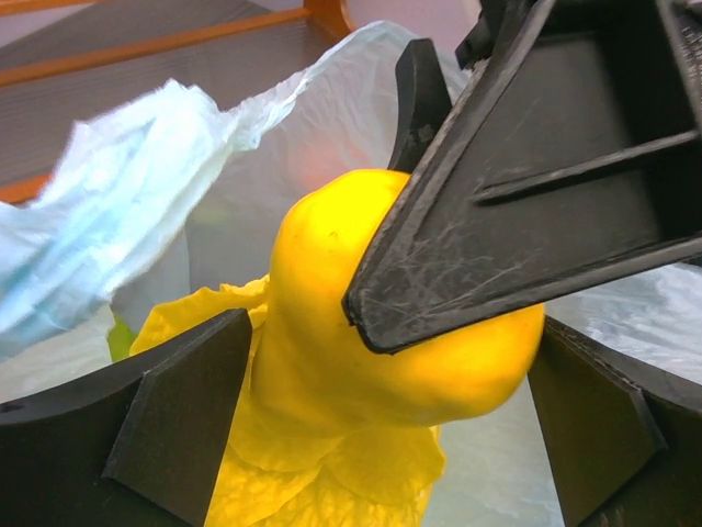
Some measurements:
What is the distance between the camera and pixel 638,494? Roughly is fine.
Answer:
8 cm.
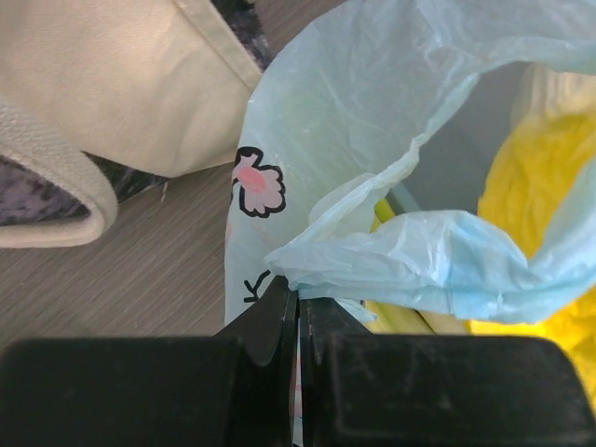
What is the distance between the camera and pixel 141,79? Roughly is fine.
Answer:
20 cm.
